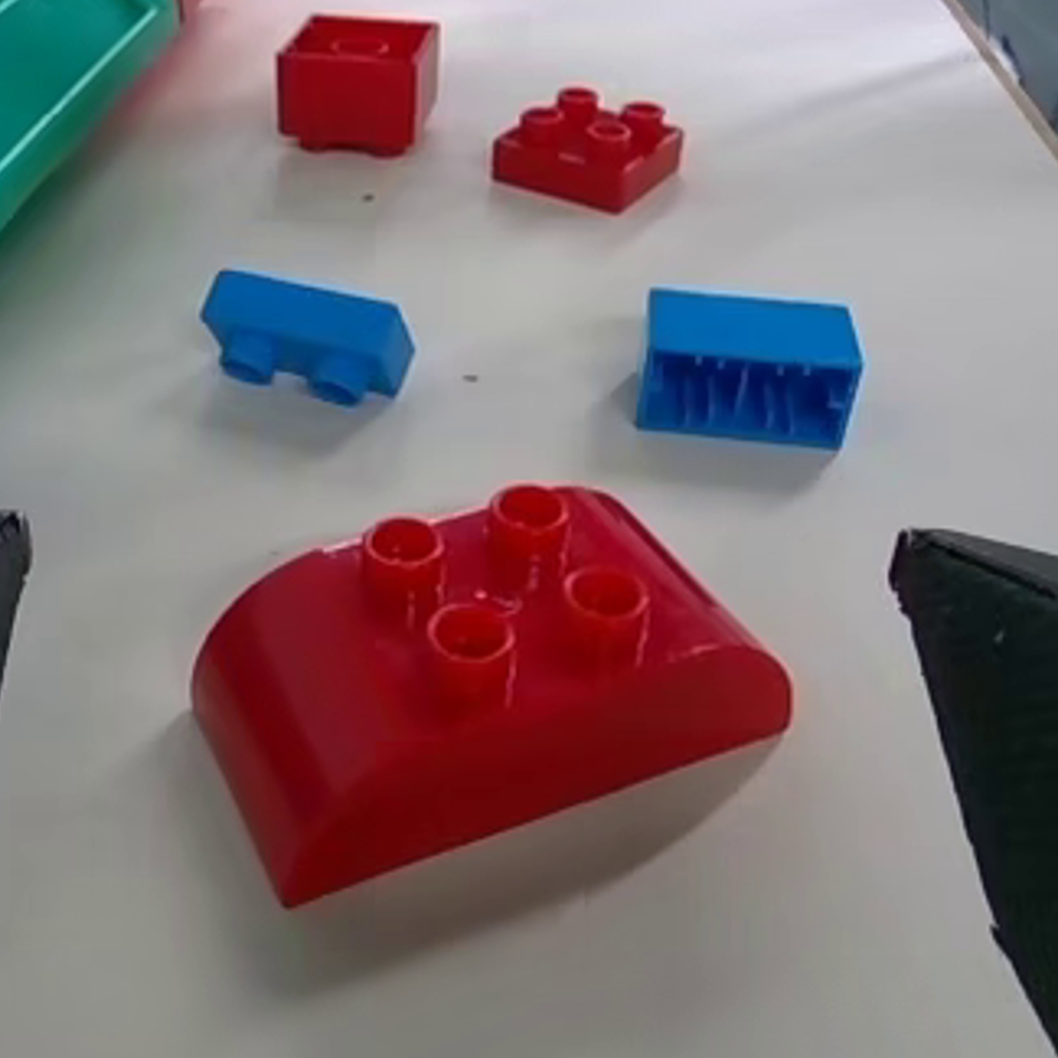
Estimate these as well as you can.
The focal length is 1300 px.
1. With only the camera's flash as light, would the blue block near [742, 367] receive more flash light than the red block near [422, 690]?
No.
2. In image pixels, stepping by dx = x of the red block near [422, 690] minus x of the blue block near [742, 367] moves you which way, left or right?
Left.
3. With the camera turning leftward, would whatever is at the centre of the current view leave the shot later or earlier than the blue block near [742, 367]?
Later.
